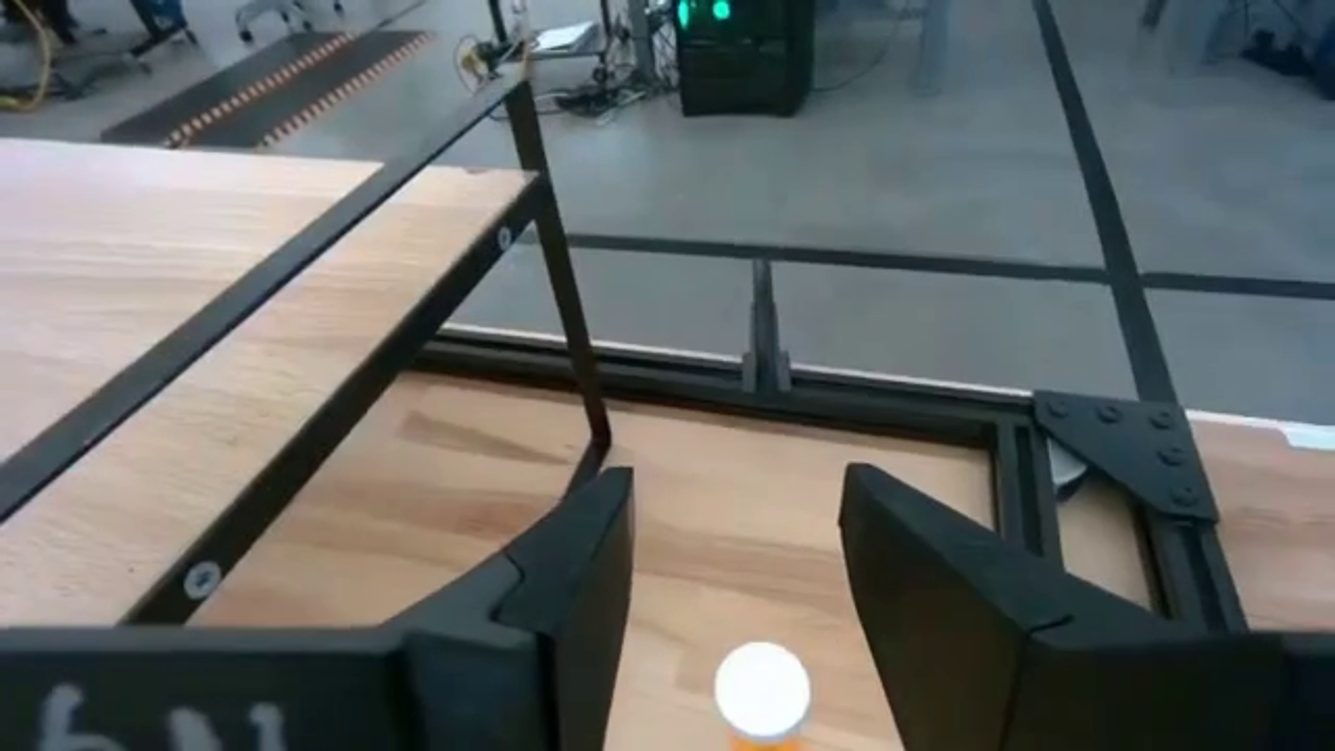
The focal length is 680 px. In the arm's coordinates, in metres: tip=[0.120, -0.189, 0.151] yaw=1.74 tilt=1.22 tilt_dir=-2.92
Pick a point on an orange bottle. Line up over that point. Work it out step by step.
Orange bottle: pixel (760, 695)
Going straight down, the gripper lands at: (747, 546)
Offset right in the picture: about -0.001 m
Offset up in the picture: about 0.013 m (measured in the arm's xy plane; from this camera angle, the point appears below the landing spot)
Picture right, in the arm's axes = (cos(yaw), sin(yaw)) = (cos(1.74), sin(1.74)) = (-0.168, 0.986)
Picture up, in the arm's axes = (-sin(yaw), cos(yaw)) = (-0.986, -0.168)
Move = offset right * picture right + offset up * picture up = -0.001 * (-0.168, 0.986) + 0.013 * (-0.986, -0.168) = (-0.013, -0.003) m
Target = tip + move = (0.120, -0.189) + (-0.013, -0.003) = (0.107, -0.192) m
Length of the move = sqrt((-0.013)^2 + (-0.003)^2) = 0.013 m
Lined up to begin with (within 0.02 m)? 0.013 < 0.02, so yes
